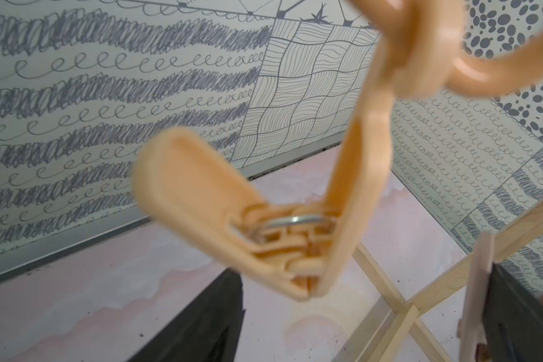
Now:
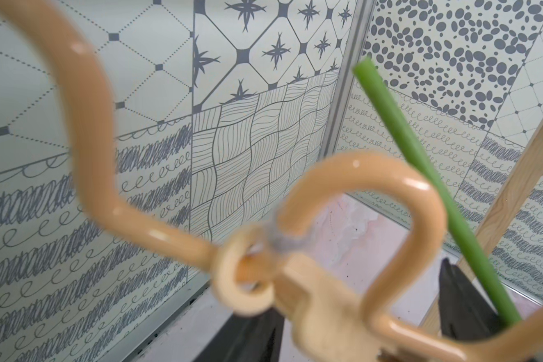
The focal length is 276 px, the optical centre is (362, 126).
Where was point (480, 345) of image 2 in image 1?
moved
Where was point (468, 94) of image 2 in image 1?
[537, 98]
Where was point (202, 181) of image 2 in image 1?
[265, 86]
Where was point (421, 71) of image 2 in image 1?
[494, 61]
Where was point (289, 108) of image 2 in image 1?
[354, 53]
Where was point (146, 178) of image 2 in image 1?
[224, 60]
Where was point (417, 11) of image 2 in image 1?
out of view
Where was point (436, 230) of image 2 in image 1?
moved
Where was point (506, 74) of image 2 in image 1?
out of view
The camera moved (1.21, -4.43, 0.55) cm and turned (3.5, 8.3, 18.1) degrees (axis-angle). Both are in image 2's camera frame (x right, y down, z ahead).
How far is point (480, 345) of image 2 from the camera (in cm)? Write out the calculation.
In image 1: it moved, so can't triangulate
Depth by eye ≈ 6.5 cm
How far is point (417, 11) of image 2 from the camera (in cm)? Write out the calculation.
In image 1: out of view, so can't triangulate
Depth by eye ≈ 57.5 cm
